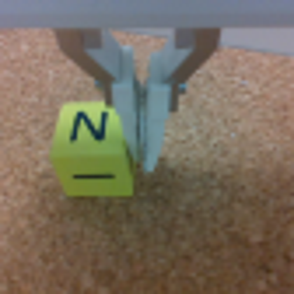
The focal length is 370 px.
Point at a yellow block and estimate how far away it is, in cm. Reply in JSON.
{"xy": [89, 155], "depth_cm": 15.5}
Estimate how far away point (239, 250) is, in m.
0.17
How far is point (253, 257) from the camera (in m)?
0.16
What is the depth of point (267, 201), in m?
0.18
